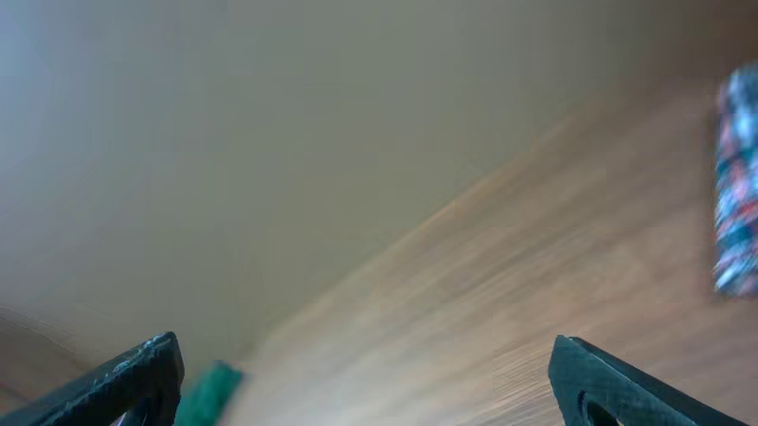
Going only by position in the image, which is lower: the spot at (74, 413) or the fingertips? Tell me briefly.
The spot at (74, 413) is lower in the image.
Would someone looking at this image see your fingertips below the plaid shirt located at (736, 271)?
Yes.
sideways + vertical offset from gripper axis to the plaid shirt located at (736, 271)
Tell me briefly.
Shift 20.4 cm to the right and 4.9 cm down.
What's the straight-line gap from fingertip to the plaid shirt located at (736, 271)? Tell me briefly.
About 23.8 cm.
